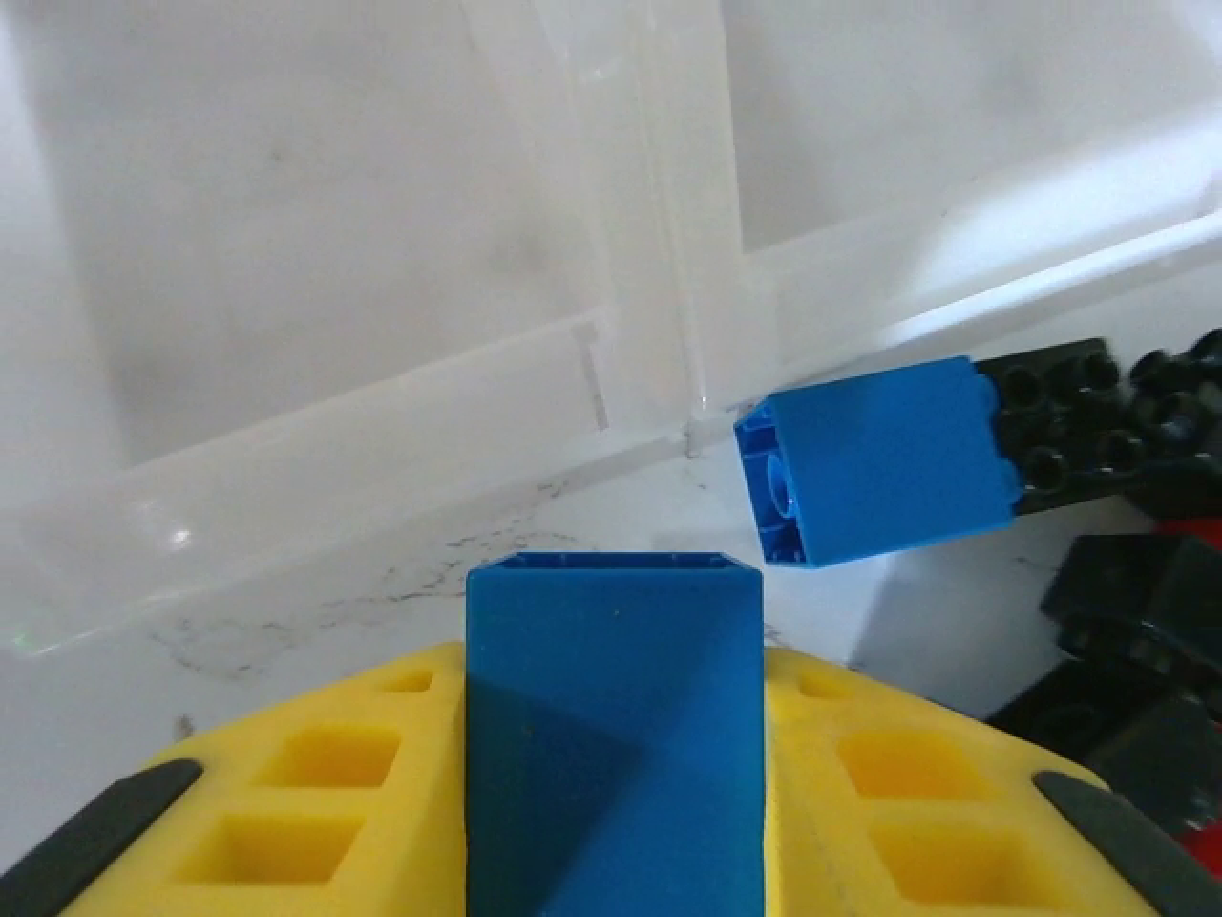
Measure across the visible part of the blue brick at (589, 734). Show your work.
Actual size ~ 2.8 cm
Edge pixels: (468, 734), (762, 734)
Size in pixels = 762 - 468 = 294 px
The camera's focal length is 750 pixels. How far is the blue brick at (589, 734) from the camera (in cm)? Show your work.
Distance from the camera = focal length * actual size / size in pixels = 750 * 2.8 / 294 = 7.1 cm
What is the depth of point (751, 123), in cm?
17.0
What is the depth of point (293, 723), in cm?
7.1
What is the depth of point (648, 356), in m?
0.131
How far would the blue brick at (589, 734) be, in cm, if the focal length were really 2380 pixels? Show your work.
Distance from the camera = focal length * actual size / size in pixels = 2380 * 2.8 / 294 = 22.7 cm
